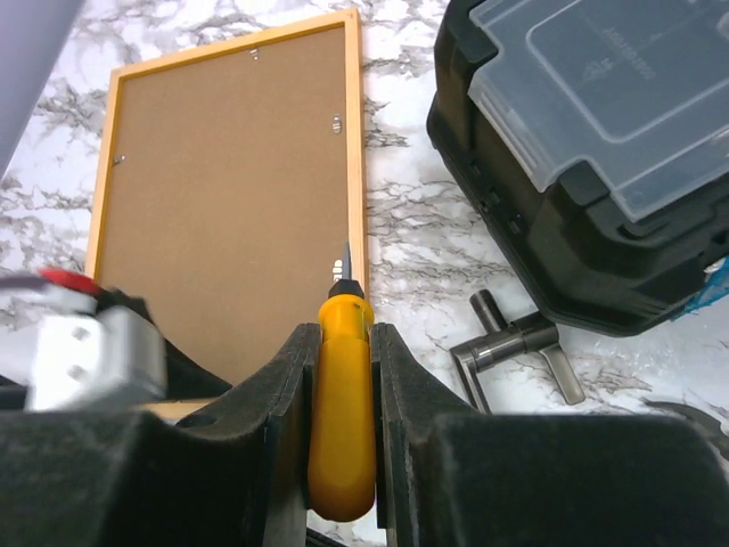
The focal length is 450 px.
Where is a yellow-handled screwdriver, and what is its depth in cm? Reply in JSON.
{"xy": [343, 472], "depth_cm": 8.9}
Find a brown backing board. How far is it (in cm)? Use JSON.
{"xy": [226, 207], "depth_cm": 48.7}
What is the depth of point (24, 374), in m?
0.52
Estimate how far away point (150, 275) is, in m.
0.49
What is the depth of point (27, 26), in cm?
64.4
